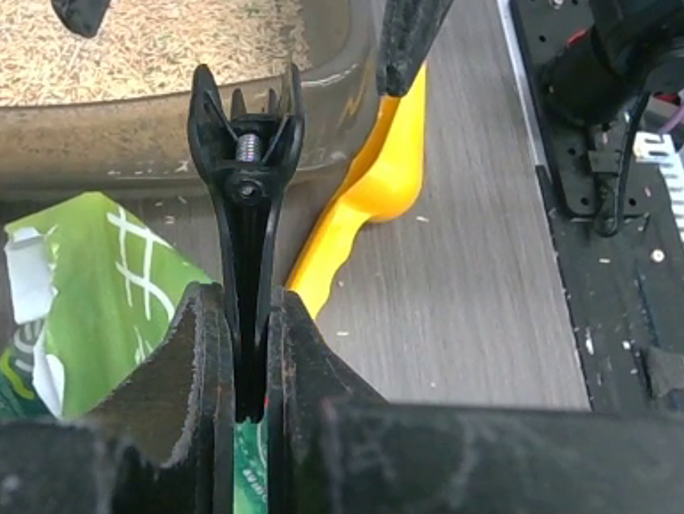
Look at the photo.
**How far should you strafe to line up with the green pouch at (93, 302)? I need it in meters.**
left by 0.051

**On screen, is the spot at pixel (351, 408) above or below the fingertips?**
Below.

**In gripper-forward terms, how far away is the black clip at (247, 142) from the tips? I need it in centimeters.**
1.8

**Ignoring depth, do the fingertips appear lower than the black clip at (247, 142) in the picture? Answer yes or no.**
Yes.

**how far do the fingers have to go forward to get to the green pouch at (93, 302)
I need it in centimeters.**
4.2

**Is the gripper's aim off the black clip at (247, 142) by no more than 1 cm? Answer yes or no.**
No.

